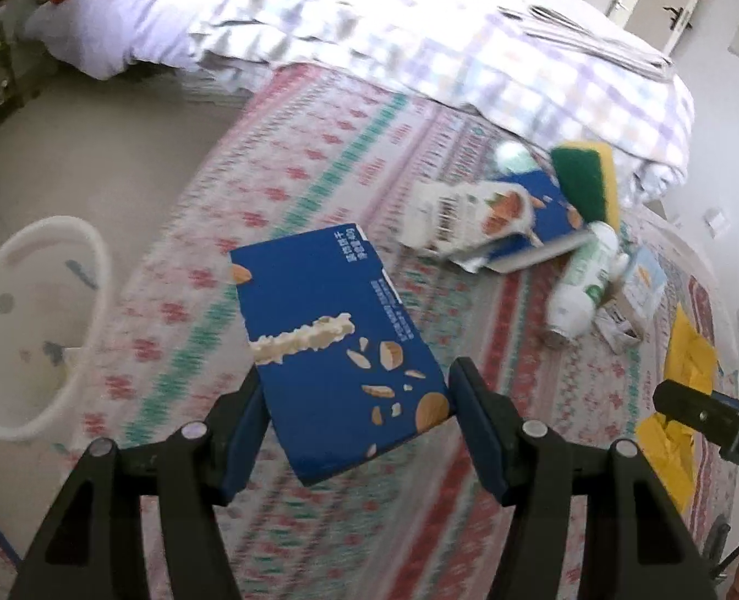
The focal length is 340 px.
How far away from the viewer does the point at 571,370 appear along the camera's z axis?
0.217 meters

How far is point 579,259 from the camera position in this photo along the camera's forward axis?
8.70 inches

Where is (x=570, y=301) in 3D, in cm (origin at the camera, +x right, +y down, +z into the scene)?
(13.9, 0.3, 20.6)

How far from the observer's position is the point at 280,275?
12.3 centimetres

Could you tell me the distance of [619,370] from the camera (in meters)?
0.227

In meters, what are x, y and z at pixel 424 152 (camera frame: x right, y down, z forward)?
(0.052, -0.137, 0.294)

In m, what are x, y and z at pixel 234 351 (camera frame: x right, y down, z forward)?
(-0.074, 0.029, 0.175)

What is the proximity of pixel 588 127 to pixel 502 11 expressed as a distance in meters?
0.154

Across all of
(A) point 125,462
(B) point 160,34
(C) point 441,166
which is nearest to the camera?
(A) point 125,462

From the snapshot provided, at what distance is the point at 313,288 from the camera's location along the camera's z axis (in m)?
0.123

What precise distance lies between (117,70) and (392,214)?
908mm

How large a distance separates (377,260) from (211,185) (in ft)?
0.546

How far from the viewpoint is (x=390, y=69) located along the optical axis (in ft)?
0.948

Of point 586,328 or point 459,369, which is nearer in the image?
point 459,369

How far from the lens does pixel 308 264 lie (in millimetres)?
128

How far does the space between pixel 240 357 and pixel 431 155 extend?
0.242 meters

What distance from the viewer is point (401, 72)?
0.291 m

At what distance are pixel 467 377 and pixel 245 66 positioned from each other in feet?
1.664

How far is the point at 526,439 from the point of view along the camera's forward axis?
0.072 metres

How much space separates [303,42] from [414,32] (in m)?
0.139

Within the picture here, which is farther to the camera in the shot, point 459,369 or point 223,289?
point 223,289

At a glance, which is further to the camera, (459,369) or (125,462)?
(459,369)

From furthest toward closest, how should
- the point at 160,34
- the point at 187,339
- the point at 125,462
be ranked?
the point at 160,34, the point at 187,339, the point at 125,462
